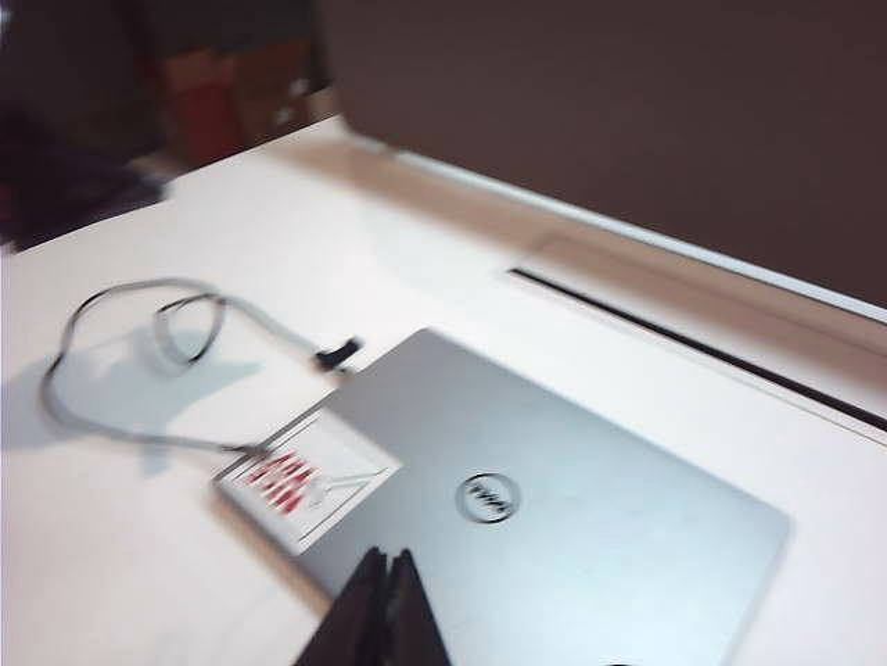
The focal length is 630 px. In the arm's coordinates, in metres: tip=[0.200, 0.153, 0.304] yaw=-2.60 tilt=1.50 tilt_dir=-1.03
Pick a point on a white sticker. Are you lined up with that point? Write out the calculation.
White sticker: pixel (325, 468)
Spot straight below the gripper: below the picture
Error right in the picture ≈ -0.086 m
Error up in the picture ≈ 0.251 m
Picture right, in the arm's axes = (cos(yaw), sin(yaw)) = (cos(-2.60), sin(-2.60)) = (-0.857, -0.516)
Picture up, in the arm's axes = (-sin(yaw), cos(yaw)) = (0.516, -0.857)
Move = error right × picture right + error up × picture up = -0.086 × (-0.857, -0.516) + 0.251 × (0.516, -0.857) = (0.203, -0.171) m
New position = tip + move = (0.200, 0.153) + (0.203, -0.171) = (0.403, -0.018) m
Length of the move = √(0.203² + (-0.171)²) = 0.265 m
Lined up (within 0.02 m)? 0.265 ≥ 0.02, so no
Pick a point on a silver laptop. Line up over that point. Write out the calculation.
Silver laptop: pixel (568, 541)
Spot straight below the gripper: below the picture
Error right in the picture ≈ 0.079 m
Error up in the picture ≈ 0.192 m
Picture right, in the arm's axes = (cos(yaw), sin(yaw)) = (cos(-2.60), sin(-2.60)) = (-0.857, -0.516)
Picture up, in the arm's axes = (-sin(yaw), cos(yaw)) = (0.516, -0.857)
Move = error right × picture right + error up × picture up = 0.079 × (-0.857, -0.516) + 0.192 × (0.516, -0.857) = (0.031, -0.205) m
New position = tip + move = (0.200, 0.153) + (0.031, -0.205) = (0.231, -0.052) m
Length of the move = √(0.031² + (-0.205)²) = 0.207 m
Already lined up (within 0.02 m)? 0.207 ≥ 0.02, so no
